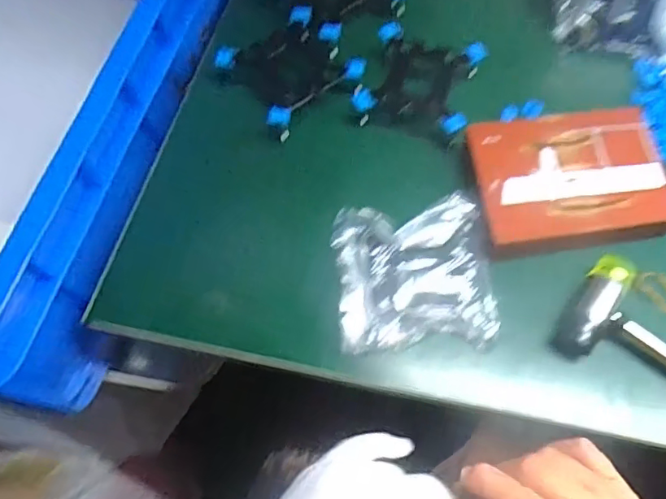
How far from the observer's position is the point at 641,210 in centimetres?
36.6

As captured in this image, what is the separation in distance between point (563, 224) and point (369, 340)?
15.8 cm

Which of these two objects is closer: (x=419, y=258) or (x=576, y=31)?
(x=419, y=258)

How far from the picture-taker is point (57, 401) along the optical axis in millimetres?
435

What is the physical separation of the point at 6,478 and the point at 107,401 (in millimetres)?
166

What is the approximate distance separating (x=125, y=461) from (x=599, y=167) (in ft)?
2.468

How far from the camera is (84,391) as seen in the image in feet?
1.518

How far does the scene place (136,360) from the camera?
21.85 inches

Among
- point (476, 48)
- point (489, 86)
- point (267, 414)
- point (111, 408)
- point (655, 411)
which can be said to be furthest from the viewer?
point (267, 414)

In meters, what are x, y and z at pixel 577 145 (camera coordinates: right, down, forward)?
(0.186, -0.079, 0.396)

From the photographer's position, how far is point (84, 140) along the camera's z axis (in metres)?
0.405

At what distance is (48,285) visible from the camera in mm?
398

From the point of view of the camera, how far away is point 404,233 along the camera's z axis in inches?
15.75

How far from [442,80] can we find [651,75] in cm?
18.6

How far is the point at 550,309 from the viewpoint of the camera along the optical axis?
374 mm

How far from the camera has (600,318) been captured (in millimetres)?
342

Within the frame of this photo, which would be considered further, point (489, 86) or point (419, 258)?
point (489, 86)

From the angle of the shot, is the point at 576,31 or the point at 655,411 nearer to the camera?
the point at 655,411

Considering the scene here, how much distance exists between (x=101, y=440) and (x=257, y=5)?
1.964 ft

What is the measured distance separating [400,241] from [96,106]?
231 millimetres

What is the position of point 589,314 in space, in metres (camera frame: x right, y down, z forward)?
(0.171, 0.043, 0.341)

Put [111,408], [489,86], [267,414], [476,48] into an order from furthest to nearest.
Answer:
1. [267,414]
2. [111,408]
3. [489,86]
4. [476,48]

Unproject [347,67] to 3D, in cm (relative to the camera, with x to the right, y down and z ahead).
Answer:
(1.5, -14.6, 45.2)
